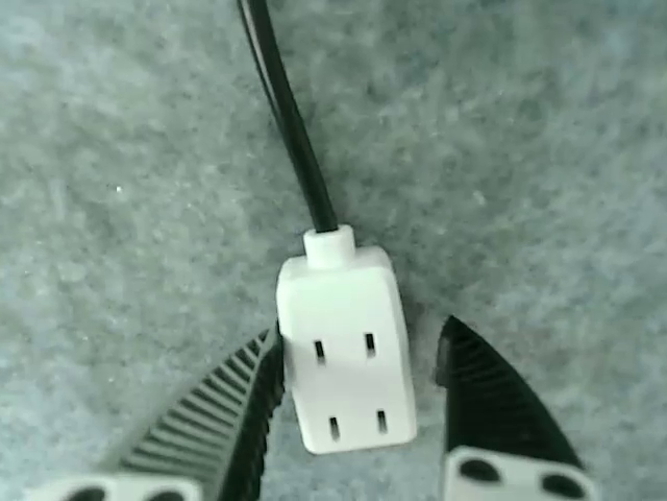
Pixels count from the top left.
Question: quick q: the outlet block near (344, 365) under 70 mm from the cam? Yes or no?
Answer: no

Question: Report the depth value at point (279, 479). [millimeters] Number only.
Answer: 173

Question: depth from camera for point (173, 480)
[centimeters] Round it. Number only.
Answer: 7

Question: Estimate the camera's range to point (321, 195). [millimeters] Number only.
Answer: 106

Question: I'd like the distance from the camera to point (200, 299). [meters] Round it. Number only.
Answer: 0.13

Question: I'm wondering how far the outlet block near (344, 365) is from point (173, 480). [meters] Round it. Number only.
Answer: 0.05

